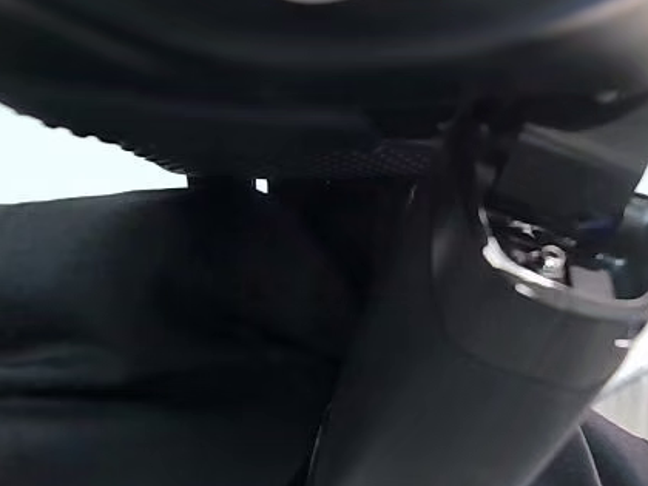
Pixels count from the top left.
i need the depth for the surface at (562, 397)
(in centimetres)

6.4

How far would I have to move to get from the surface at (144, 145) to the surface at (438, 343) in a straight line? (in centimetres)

5.1

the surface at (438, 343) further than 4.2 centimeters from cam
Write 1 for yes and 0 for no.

1

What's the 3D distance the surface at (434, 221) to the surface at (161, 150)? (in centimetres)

4.2

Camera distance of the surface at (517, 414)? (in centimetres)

6.7

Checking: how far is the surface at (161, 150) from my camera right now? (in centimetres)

7.3

